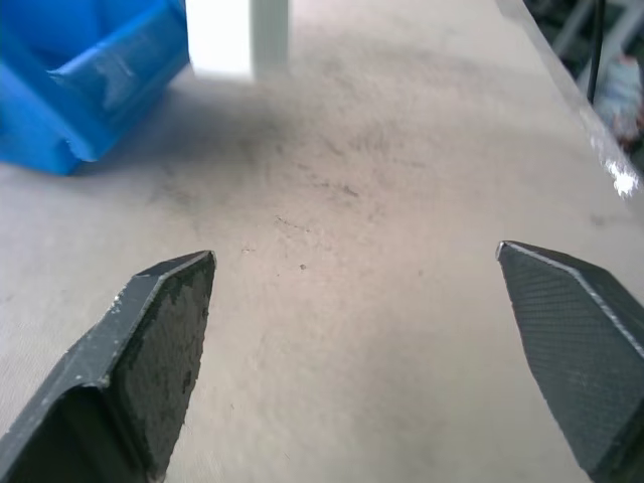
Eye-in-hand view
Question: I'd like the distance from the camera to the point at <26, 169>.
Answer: 163 millimeters.

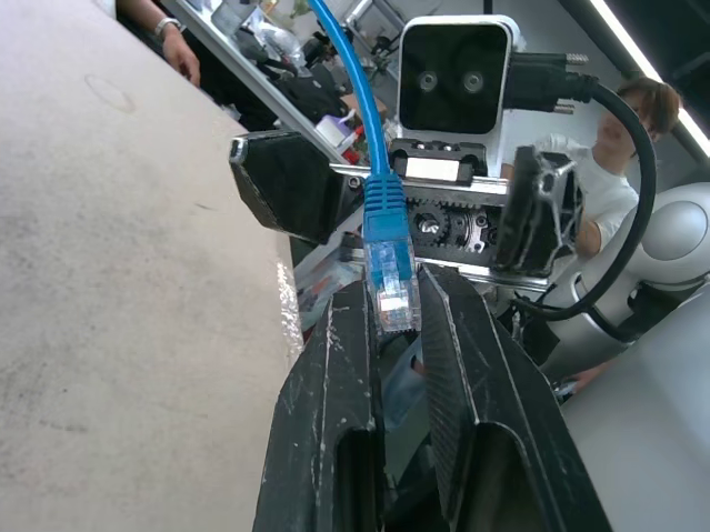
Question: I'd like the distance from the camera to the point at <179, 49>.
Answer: 913 millimeters.

